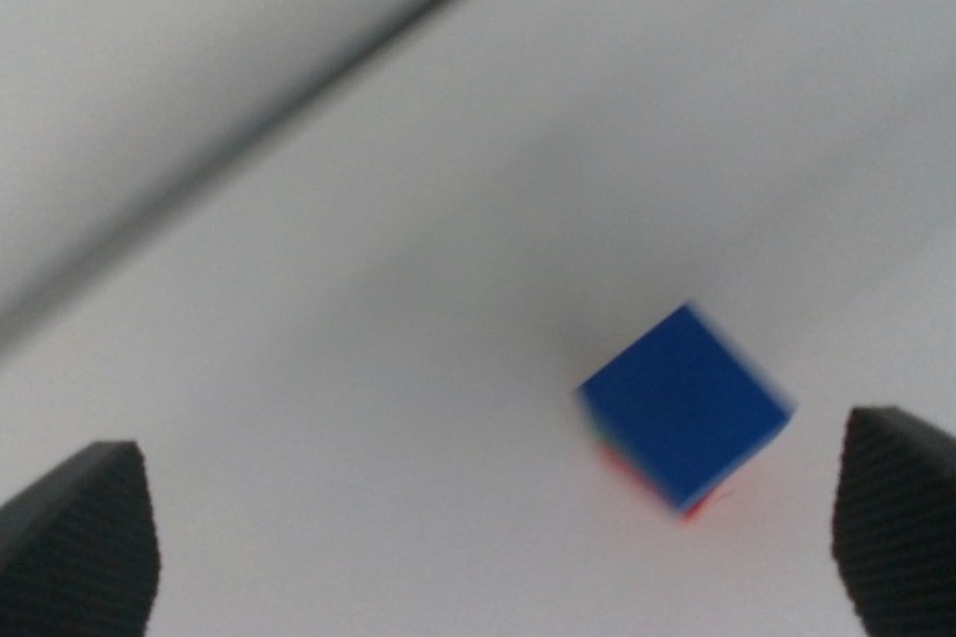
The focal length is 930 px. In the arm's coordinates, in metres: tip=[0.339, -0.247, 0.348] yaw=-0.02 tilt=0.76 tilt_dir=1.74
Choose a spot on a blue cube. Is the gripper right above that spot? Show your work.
Blue cube: pixel (718, 423)
Spot straight below the gripper: (611, 580)
Error right in the picture ≈ 0.045 m
Error up in the picture ≈ 0.042 m
Picture right, in the arm's axes = (cos(yaw), sin(yaw)) = (cos(-0.02), sin(-0.02)) = (1.000, -0.020)
Picture up, in the arm's axes = (-sin(yaw), cos(yaw)) = (0.020, 1.000)
Move = error right × picture right + error up × picture up = 0.045 × (1.000, -0.020) + 0.042 × (0.020, 1.000) = (0.046, 0.041) m
Goal = tip + move = (0.339, -0.247) + (0.046, 0.041) = (0.385, -0.206) m
Distance to move = √(0.046² + 0.041²) = 0.062 m
Lined up (within 0.02 m)? 0.062 ≥ 0.02, so no
